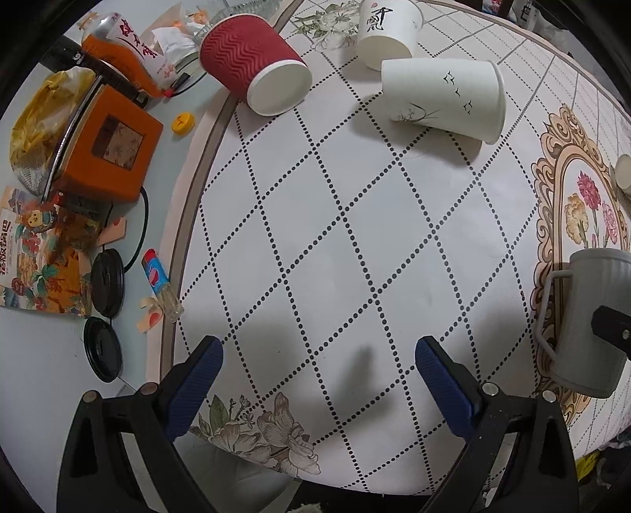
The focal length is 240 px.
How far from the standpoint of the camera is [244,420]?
0.18m

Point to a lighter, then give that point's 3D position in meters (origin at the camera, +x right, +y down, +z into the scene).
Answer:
(159, 282), at (-0.155, 0.015, 0.202)

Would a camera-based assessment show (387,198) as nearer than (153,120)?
Yes

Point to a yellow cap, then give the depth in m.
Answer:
(183, 123), 0.219 m

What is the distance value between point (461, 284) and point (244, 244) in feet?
0.57

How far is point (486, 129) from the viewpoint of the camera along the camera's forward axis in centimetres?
12.0

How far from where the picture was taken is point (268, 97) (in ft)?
0.55

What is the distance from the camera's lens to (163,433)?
0.153 ft

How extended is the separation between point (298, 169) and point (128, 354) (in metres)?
0.30

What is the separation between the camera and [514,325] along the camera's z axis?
0.14 m

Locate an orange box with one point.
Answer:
(110, 145)

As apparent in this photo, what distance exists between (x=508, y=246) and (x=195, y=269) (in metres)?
0.27

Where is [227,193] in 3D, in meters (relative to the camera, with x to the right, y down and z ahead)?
(-0.080, -0.067, 0.202)

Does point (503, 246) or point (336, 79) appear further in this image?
point (336, 79)

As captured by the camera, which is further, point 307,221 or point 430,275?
point 307,221

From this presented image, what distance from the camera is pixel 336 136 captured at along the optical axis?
7.25 inches

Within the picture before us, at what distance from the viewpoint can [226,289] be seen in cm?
19.3

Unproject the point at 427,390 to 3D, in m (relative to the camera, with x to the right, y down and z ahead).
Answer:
(0.083, 0.092, 0.151)

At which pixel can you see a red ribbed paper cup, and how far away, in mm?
(252,63), 140 mm

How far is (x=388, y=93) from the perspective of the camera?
13.5 centimetres

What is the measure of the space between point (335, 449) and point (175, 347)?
0.580 ft
